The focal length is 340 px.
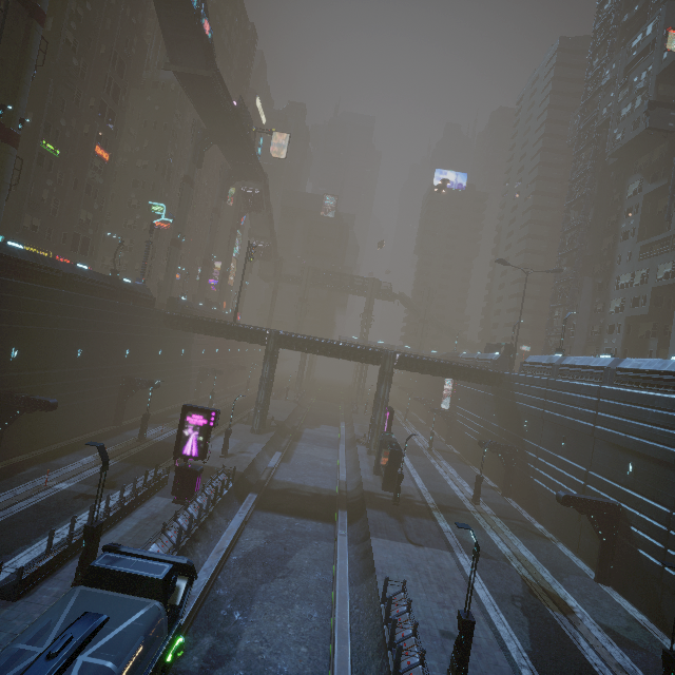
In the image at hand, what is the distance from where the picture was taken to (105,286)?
96.9 feet

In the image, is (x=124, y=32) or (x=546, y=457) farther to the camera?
(x=124, y=32)

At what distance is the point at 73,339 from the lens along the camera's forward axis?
26.4 metres

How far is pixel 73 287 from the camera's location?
26.3m

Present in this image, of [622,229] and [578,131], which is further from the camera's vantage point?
[578,131]

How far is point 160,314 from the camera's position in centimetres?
3803

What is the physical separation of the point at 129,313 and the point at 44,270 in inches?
381

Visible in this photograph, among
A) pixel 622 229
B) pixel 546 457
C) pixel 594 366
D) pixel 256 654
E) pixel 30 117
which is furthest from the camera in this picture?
pixel 622 229

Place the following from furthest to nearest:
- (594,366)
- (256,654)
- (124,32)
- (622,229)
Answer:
(622,229) > (124,32) > (594,366) > (256,654)

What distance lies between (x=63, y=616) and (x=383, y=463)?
1083 inches

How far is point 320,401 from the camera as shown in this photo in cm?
7575

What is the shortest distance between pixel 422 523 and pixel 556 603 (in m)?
8.38

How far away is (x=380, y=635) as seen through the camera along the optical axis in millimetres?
14180

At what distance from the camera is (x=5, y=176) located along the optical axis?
23.5 m

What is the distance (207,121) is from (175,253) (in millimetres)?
18124

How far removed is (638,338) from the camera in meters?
39.9

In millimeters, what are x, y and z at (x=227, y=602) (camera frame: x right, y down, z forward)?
(-5057, 12170, 15484)

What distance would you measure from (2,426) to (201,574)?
16413 millimetres

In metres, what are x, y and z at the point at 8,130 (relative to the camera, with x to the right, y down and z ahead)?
(-22.57, -14.24, 23.19)

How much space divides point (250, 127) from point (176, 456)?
46.9m

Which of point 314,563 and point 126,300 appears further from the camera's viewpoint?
point 126,300

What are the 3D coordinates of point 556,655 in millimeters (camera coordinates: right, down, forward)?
(9352, 13588, 14422)

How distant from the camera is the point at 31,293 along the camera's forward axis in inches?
875
